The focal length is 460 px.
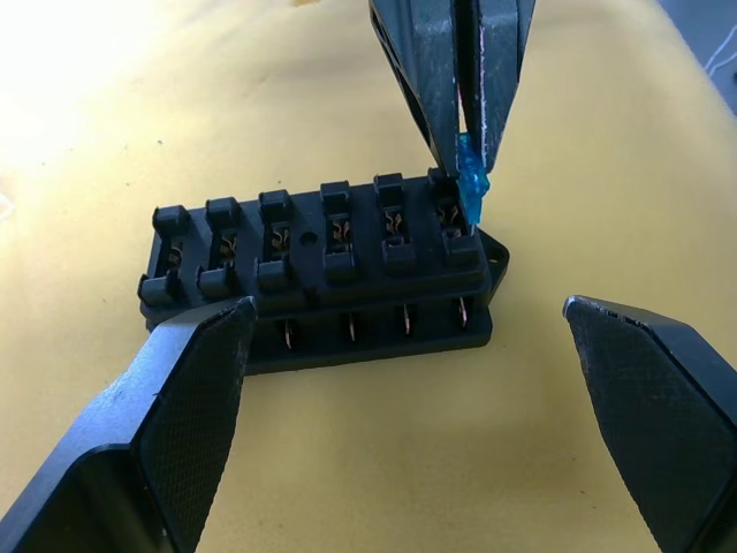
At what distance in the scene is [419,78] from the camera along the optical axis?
9.2 cm

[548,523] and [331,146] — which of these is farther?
[331,146]

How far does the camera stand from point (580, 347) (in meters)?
0.10

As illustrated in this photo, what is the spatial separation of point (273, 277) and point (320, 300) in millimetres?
13

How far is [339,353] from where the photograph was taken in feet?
0.40

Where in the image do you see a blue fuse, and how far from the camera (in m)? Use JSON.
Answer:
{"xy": [471, 191], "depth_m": 0.110}

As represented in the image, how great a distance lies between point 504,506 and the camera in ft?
0.34

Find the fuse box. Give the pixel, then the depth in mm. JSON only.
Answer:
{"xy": [324, 260], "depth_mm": 111}

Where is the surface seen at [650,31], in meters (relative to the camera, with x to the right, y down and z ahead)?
(0.131, -0.112, 0.205)

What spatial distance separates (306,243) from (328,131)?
7.7 cm

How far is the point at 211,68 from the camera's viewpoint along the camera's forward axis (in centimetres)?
21.7

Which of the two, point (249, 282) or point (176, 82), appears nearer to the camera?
point (249, 282)

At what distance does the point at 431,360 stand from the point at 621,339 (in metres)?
0.06

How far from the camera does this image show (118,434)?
58mm

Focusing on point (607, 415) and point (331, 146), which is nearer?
point (607, 415)

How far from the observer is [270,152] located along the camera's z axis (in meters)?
0.18

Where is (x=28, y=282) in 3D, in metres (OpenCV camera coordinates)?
(-0.118, 0.002, 0.157)

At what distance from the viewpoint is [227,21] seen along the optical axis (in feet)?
0.79
